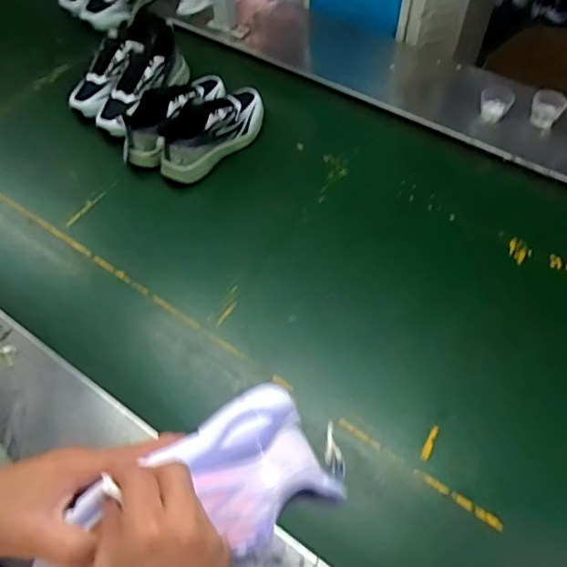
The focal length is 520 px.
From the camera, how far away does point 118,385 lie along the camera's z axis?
2.987 ft

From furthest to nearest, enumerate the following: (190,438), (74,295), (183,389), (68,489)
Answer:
(74,295), (183,389), (190,438), (68,489)

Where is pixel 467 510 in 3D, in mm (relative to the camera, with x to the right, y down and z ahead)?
(245, 304, 692)

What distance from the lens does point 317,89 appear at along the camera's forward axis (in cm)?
120.2

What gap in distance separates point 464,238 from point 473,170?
0.154 meters

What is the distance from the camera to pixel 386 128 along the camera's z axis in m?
1.094

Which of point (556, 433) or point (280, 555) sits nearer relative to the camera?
point (280, 555)

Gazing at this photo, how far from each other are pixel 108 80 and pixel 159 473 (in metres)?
1.007

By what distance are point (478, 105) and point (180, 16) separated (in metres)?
0.794

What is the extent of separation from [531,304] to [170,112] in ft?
2.489

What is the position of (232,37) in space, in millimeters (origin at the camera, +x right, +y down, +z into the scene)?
(-129, -628, 1325)

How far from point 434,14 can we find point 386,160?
473 mm

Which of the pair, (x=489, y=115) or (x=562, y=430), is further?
(x=489, y=115)

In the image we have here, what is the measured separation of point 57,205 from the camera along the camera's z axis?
1.348 meters

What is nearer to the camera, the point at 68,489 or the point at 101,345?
the point at 68,489

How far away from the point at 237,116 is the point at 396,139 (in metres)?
0.331

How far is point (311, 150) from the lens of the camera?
1.057 m

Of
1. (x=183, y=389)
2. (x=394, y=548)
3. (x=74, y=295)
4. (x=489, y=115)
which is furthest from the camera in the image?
(x=489, y=115)

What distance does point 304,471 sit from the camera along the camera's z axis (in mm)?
419

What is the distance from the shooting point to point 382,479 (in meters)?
0.720

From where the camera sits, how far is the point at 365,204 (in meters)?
0.979

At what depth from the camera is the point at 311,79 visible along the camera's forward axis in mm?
1211

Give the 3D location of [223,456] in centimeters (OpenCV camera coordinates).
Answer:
(-4.7, 13.5, 40.5)
